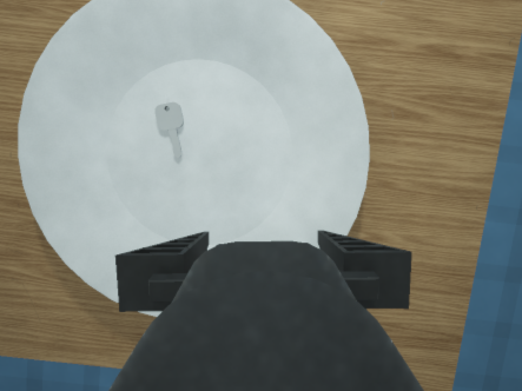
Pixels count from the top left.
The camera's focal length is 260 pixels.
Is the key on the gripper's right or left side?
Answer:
left
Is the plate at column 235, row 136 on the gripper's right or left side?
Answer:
left
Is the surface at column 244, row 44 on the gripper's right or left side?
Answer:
left
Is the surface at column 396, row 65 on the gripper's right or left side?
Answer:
right
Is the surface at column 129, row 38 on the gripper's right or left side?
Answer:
left
